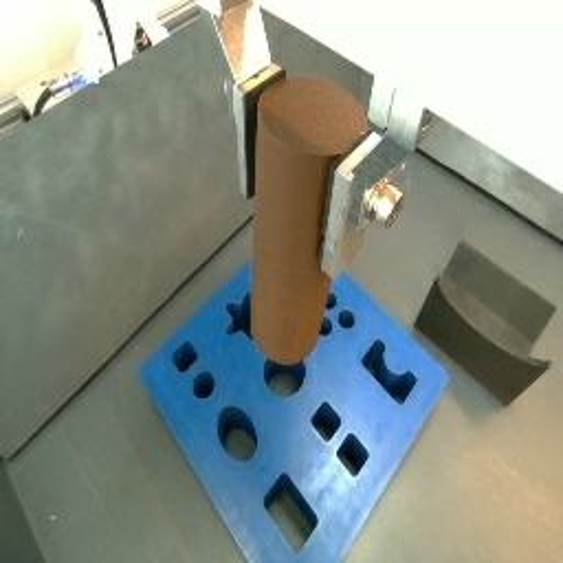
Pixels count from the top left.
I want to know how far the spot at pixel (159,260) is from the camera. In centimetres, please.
Approximately 43.6 centimetres.
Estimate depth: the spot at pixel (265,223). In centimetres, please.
Approximately 13.8 centimetres.
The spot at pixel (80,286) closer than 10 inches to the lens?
No.
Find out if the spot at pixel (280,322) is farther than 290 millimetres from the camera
No.
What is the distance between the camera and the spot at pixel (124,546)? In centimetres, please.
Approximately 32.5 centimetres.
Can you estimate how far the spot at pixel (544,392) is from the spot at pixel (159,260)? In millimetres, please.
Approximately 471 millimetres.
